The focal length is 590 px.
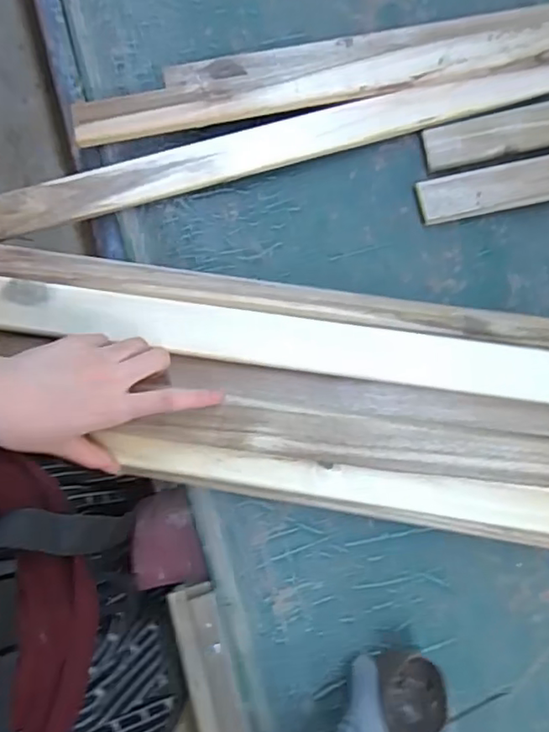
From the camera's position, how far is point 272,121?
21.49 inches

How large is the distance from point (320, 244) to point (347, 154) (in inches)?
3.85

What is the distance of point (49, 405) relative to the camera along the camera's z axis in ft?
1.246

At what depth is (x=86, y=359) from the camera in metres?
0.402

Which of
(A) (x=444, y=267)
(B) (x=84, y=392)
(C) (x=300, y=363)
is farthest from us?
(A) (x=444, y=267)

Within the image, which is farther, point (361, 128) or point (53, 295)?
point (361, 128)

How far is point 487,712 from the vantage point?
46.7cm

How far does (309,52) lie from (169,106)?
146 millimetres

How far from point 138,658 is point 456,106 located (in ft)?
1.769

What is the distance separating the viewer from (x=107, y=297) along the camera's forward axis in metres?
0.464

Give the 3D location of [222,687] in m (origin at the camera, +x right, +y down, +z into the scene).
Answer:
(-0.037, 0.245, 0.466)

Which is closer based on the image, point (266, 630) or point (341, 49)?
point (266, 630)

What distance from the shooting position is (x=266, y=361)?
45.4 cm

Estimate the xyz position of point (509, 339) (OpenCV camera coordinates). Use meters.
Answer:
(0.188, -0.022, 0.456)

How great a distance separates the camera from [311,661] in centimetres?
47.1

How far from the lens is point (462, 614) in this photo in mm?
481

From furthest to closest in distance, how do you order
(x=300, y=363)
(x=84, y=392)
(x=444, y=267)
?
(x=444, y=267) → (x=300, y=363) → (x=84, y=392)

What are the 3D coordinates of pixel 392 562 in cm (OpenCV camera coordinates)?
(10.0, 16.1, 49.1)

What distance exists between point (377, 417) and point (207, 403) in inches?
4.98

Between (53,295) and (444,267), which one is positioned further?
(444,267)

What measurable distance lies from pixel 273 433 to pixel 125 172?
0.279m

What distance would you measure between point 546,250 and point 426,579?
1.023 feet

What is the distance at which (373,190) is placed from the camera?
553mm
